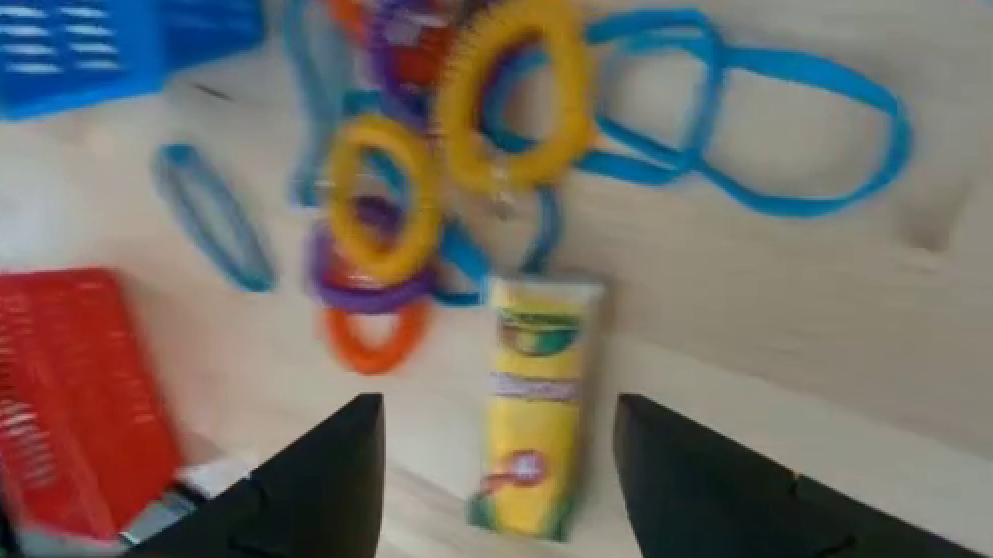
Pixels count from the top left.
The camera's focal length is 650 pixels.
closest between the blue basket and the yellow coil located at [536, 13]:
yellow coil
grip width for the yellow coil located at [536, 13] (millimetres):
45
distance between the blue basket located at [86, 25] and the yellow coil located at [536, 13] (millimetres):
204
